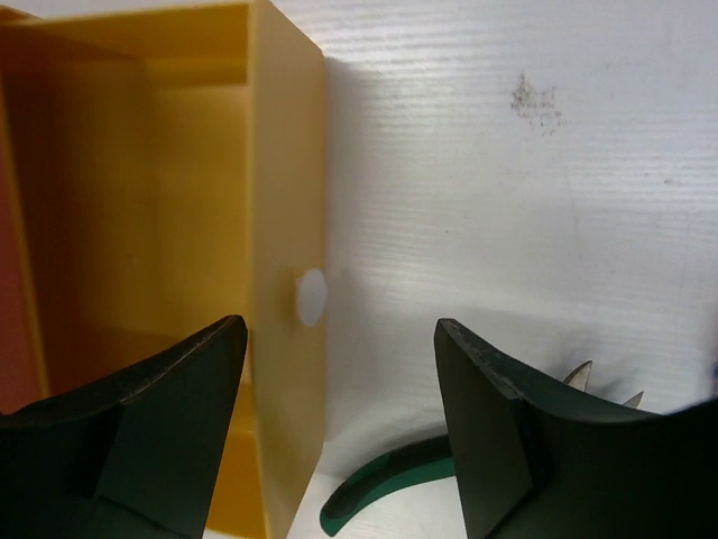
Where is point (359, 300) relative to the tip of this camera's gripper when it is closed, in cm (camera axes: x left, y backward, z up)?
(-0.8, -4.5, 0.6)

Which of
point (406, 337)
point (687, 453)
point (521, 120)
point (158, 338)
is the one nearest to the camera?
point (687, 453)

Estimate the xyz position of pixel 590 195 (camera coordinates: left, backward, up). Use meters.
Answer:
(-0.088, -0.162, 0.030)

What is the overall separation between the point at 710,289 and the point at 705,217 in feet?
0.088

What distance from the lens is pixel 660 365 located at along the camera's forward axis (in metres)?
0.170

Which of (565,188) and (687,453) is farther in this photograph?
(565,188)

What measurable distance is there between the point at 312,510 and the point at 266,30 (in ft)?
0.727

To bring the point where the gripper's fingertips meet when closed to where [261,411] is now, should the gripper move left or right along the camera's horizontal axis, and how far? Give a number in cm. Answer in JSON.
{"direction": "left", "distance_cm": 2.4}

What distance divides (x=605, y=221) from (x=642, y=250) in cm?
1.7

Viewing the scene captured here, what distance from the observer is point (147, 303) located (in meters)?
0.217

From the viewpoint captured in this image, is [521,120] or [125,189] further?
[125,189]

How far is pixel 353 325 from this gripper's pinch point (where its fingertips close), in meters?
0.050

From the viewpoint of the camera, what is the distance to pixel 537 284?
0.174 m

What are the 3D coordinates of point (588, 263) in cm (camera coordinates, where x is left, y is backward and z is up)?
(-9.0, -16.7, 0.5)

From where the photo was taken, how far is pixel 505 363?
10.1 centimetres

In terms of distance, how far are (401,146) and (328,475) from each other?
0.164 meters

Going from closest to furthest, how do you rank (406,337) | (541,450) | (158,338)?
(541,450), (406,337), (158,338)

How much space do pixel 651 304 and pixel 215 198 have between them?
0.184 m

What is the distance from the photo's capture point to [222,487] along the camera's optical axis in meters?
0.185

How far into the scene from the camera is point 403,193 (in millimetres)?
179

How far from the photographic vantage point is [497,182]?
16.9 cm

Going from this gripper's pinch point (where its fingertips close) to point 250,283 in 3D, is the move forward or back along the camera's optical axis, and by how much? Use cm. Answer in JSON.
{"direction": "back", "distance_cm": 2.0}

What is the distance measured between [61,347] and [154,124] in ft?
0.440

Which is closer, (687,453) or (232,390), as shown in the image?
(687,453)

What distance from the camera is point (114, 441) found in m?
0.070

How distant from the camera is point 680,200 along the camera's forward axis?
155 millimetres

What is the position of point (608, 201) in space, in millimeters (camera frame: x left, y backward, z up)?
(-94, -160, 28)
